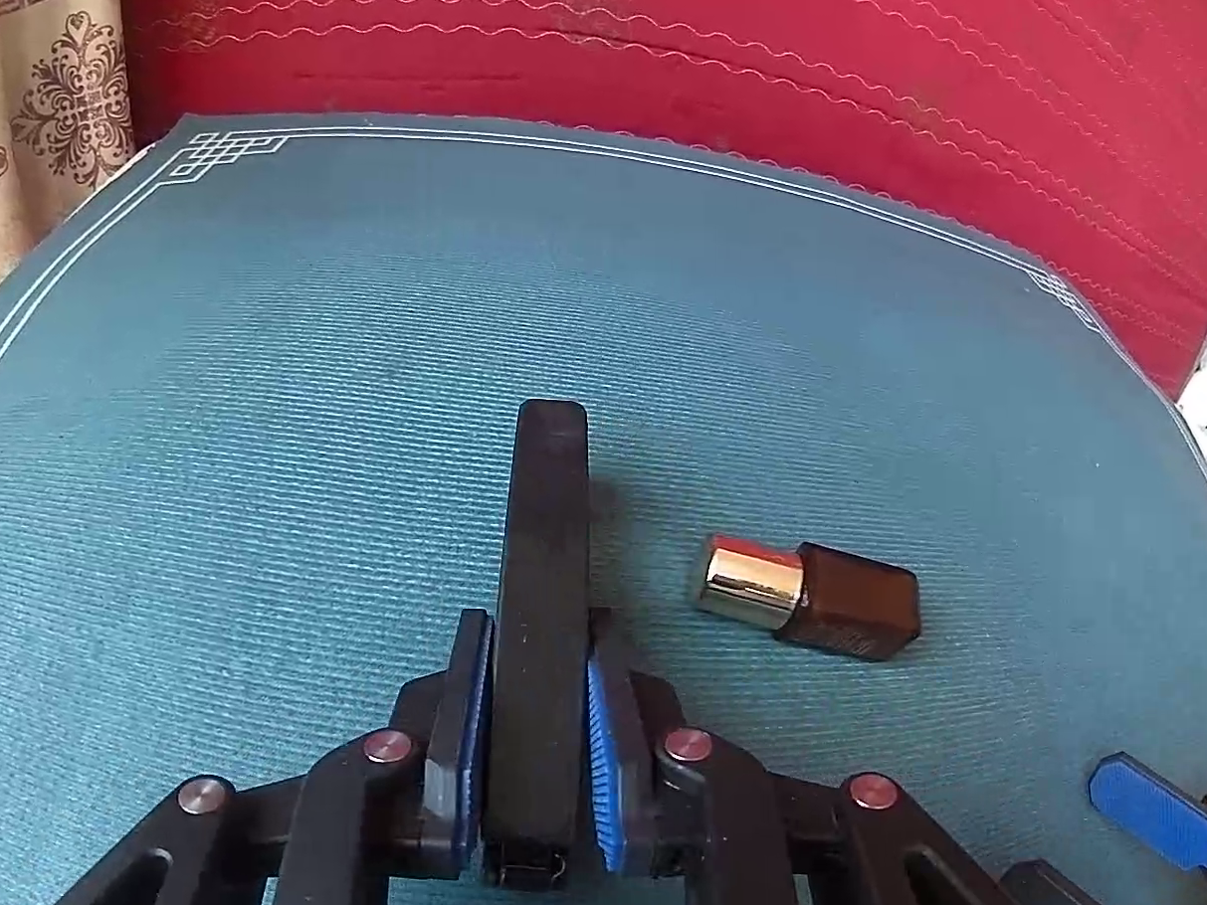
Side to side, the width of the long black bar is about 1.6 cm.
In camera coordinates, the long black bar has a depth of 11.9 cm.
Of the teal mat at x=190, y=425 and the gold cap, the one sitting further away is the teal mat.
